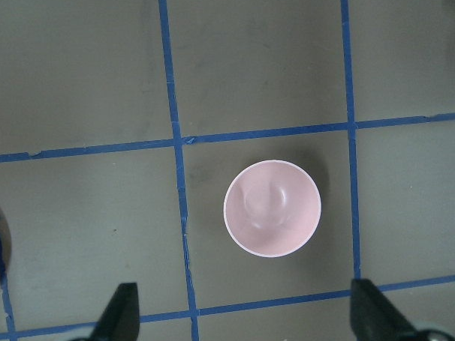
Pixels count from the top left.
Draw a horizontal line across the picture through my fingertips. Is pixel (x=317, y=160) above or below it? Pixel (x=317, y=160) appears above the fingertips in the picture.
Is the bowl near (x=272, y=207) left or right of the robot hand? I'd say right.
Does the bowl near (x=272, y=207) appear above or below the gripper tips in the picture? In the picture, the bowl near (x=272, y=207) is above the gripper tips.
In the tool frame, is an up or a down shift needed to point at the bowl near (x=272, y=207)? It's down in the gripper's frame.
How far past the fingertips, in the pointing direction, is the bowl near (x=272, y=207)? The bowl near (x=272, y=207) is 30.7 centimetres ahead.
